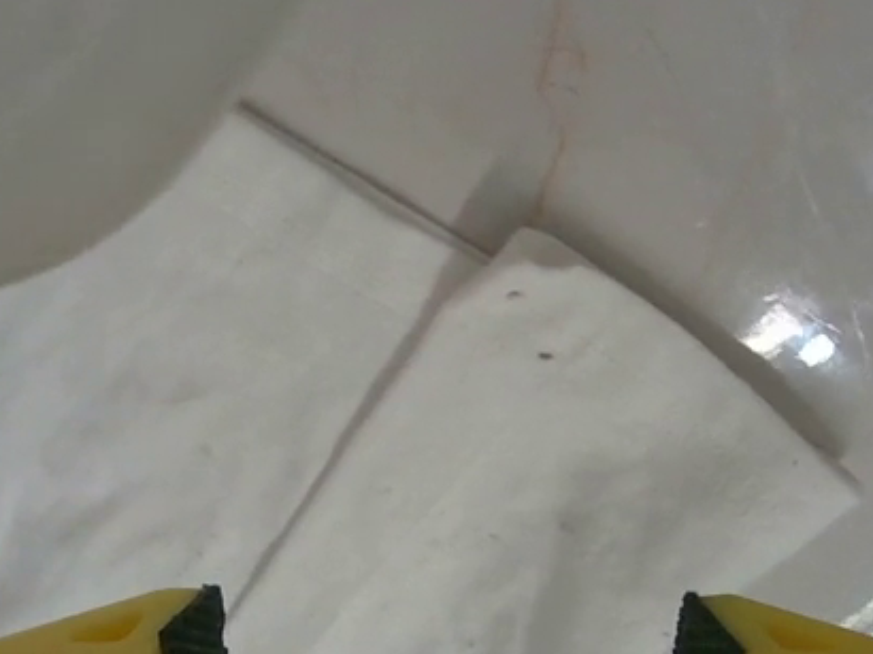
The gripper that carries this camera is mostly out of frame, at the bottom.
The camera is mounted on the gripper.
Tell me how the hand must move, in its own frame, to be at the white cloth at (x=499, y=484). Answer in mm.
right 12, down 53 and forward 98

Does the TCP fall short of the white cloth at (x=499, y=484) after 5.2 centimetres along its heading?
yep

